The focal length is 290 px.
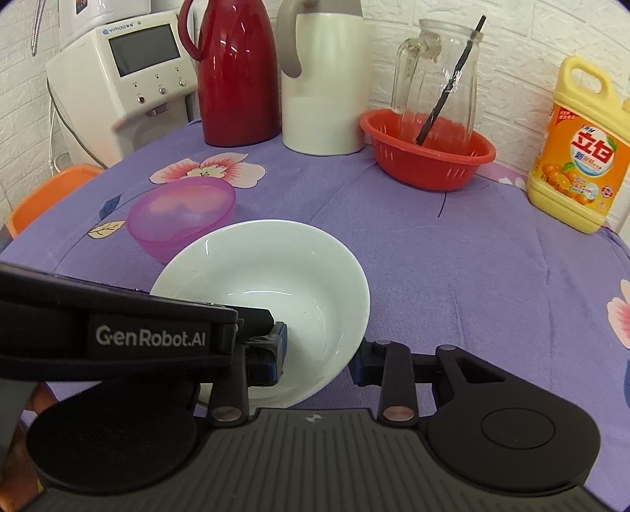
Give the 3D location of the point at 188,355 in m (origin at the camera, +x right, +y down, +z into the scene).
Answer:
(-0.033, 0.025, 0.068)

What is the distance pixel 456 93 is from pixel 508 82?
15.8 centimetres

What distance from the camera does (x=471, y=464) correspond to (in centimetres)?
3.7

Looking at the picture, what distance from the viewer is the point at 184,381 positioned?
0.223 feet

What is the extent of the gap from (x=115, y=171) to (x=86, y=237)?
0.573ft

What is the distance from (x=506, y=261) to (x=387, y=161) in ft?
0.60

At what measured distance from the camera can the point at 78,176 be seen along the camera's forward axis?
57.1cm

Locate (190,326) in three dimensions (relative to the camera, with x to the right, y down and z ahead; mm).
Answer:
(-32, 18, 70)

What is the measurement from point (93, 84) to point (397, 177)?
60.2 centimetres

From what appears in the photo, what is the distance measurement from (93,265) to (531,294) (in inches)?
16.79

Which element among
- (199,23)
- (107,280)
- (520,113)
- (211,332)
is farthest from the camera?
(199,23)

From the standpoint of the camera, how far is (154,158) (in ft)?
1.33

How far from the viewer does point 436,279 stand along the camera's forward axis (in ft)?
0.77

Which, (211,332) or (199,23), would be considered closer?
(211,332)

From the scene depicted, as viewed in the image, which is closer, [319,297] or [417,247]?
[319,297]

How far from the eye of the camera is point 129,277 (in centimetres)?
22.6

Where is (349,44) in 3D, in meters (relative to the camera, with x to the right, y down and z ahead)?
(0.043, -0.269, 0.301)

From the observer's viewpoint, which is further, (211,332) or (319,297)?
(319,297)

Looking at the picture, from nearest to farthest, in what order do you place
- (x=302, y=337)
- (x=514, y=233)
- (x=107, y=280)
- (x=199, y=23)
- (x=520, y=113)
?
(x=302, y=337), (x=107, y=280), (x=514, y=233), (x=520, y=113), (x=199, y=23)

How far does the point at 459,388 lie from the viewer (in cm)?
6.1

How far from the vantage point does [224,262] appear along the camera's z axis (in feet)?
0.51

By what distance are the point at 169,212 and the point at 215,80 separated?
254 mm

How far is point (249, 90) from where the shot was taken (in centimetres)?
39.1
